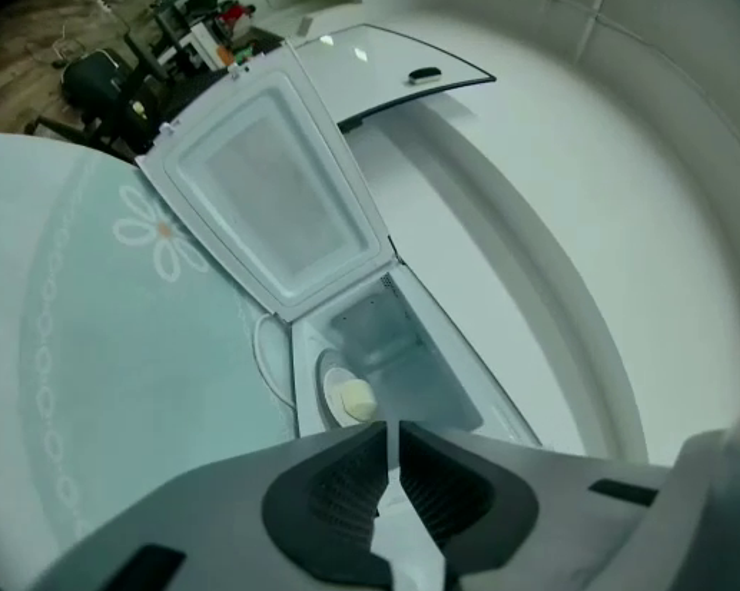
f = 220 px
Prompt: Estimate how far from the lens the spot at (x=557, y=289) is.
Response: 60.8 centimeters

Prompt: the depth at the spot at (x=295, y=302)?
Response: 37.7 centimeters

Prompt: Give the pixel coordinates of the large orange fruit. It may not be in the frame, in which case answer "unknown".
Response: unknown

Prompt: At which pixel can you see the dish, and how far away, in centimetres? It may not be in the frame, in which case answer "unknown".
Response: (x=351, y=398), 31.5 centimeters

